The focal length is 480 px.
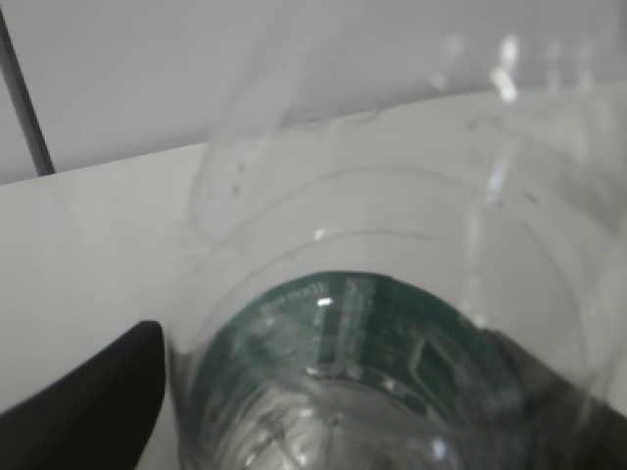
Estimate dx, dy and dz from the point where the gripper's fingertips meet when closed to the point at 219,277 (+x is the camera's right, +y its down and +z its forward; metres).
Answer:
(-0.043, -0.006, 0.088)

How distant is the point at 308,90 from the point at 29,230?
18.8 cm

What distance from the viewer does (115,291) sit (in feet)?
0.658

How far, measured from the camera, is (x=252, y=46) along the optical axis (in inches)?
11.35

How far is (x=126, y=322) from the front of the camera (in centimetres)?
18.9

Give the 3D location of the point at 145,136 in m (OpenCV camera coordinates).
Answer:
(-0.100, -0.049, 0.287)

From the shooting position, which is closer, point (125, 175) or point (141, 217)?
point (141, 217)

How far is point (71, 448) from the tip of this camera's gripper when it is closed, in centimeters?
6.0

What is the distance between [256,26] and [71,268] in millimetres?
168

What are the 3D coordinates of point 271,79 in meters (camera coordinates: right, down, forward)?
(-0.027, -0.089, 0.308)

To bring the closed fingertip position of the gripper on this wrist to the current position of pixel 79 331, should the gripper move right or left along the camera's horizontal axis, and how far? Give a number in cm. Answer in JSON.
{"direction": "left", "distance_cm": 9.1}

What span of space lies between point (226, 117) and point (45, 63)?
0.104m

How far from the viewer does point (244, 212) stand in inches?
9.67

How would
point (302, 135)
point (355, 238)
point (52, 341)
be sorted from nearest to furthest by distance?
point (52, 341) < point (355, 238) < point (302, 135)

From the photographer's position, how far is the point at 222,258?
21.8cm

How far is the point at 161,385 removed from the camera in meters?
0.117

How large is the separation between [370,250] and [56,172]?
0.595ft

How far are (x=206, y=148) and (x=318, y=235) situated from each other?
10.2 centimetres

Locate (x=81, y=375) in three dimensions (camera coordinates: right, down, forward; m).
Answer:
(-0.043, 0.029, 0.089)

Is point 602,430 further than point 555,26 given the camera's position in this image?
No

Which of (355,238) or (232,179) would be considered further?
(232,179)

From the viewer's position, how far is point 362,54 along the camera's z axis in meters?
0.334

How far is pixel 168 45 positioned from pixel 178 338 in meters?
0.163

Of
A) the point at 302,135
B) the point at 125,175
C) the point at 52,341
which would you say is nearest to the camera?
the point at 52,341

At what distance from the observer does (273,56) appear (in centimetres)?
30.0

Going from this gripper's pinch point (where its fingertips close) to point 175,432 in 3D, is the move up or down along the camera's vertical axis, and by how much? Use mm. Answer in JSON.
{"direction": "down", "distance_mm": 37}

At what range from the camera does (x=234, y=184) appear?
0.265 m
